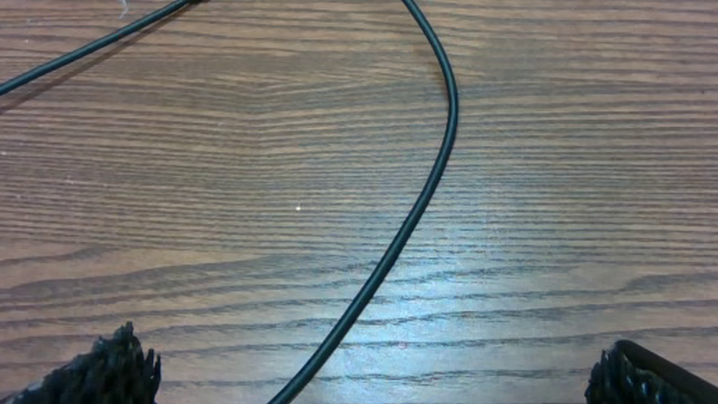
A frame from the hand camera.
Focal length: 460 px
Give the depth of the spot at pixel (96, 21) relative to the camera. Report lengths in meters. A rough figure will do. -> about 0.27 meters
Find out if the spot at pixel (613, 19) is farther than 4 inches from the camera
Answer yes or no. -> yes
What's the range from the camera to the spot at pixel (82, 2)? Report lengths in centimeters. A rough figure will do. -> about 28 centimeters
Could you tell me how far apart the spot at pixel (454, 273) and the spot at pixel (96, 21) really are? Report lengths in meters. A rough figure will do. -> about 0.25 meters
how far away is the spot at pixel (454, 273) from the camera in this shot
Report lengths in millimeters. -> about 182 millimeters
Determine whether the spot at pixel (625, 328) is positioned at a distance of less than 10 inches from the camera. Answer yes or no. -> yes
